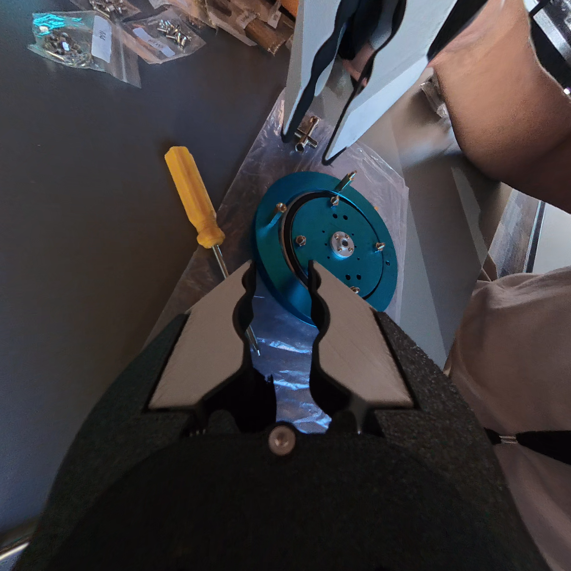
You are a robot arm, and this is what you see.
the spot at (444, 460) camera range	5.2 cm
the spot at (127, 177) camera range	15.1 cm
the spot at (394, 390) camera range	6.6 cm
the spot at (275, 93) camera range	23.2 cm
